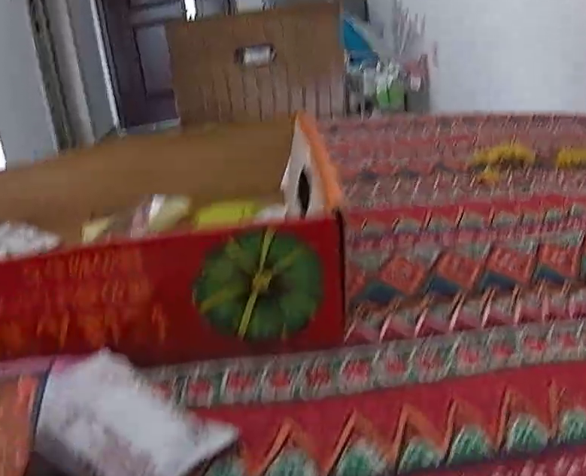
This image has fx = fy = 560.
**Question:** Checking: how far is the spot at (139, 193) from the spot at (31, 117)?
(a) 3.06 m
(b) 1.83 m
(c) 5.12 m
**Answer:** (a)

**Question:** What's the camera depth reading for the spot at (350, 44)?
(a) 5.29 m
(b) 2.45 m
(c) 1.14 m
**Answer:** (b)

**Question:** Say which is more distant from the camera: the spot at (349, 366) or the spot at (142, 76).
(a) the spot at (349, 366)
(b) the spot at (142, 76)
**Answer:** (b)

**Question:** Please determine how far apart the spot at (174, 265) and the spot at (246, 140) are.
(a) 0.23 m
(b) 0.13 m
**Answer:** (a)

**Question:** Which is farther out, the spot at (139, 193) or the spot at (174, 265)?
(a) the spot at (139, 193)
(b) the spot at (174, 265)
**Answer:** (a)

**Question:** 1 m: is the spot at (31, 117) farther than that from the camera?
(a) No
(b) Yes
**Answer:** (b)

